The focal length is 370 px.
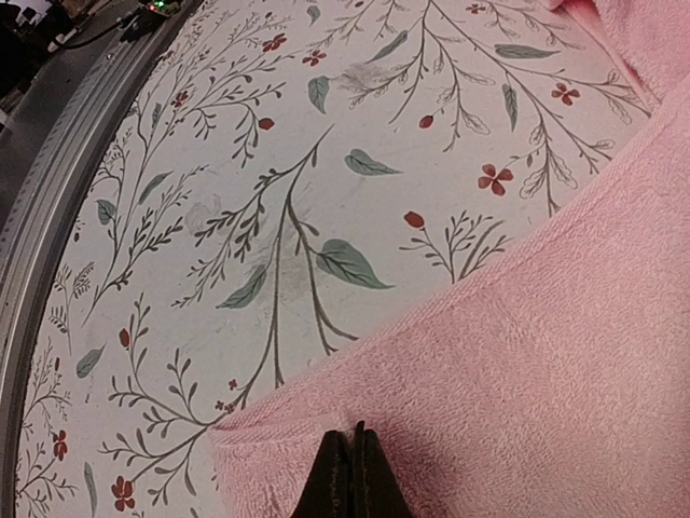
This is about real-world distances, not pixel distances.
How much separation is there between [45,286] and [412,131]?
0.261 m

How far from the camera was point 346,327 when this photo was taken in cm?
12.8

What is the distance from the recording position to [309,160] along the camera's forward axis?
0.164m

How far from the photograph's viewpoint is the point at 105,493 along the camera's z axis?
0.128m

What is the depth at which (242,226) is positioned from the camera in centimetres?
16.0

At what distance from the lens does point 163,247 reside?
172 mm

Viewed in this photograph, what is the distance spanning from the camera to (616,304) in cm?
10.1

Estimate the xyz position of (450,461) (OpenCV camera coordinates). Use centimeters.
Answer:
(3.2, 6.4, 9.9)

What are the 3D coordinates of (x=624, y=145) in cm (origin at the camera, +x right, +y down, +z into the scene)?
(11.8, -4.7, 12.0)

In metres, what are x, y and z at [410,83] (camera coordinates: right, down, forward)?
(0.031, -0.085, 0.165)

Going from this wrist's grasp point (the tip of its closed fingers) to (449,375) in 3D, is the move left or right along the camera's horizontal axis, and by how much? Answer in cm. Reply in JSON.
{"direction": "right", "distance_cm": 3.1}

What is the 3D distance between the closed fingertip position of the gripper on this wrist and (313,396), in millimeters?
31

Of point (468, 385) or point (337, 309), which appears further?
point (337, 309)

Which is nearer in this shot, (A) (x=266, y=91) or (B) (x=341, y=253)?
(B) (x=341, y=253)

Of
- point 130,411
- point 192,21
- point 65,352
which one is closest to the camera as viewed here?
point 130,411

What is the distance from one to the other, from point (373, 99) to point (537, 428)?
0.155m

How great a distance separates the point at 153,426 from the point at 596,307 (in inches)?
7.14

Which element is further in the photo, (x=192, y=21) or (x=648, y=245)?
(x=192, y=21)

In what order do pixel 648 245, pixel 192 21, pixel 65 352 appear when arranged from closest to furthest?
1. pixel 648 245
2. pixel 65 352
3. pixel 192 21

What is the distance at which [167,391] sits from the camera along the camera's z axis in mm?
139

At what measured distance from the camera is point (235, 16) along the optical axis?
260 millimetres

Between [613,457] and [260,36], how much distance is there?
0.305m

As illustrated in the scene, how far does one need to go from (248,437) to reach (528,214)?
0.433 ft

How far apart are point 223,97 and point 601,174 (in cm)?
21.0

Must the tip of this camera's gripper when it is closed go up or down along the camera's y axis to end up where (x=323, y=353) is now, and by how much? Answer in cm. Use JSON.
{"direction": "up", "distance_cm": 1.8}

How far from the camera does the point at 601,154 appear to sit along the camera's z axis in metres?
0.122

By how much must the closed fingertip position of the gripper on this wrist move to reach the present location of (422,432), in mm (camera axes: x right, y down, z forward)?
(23, 3, 12)
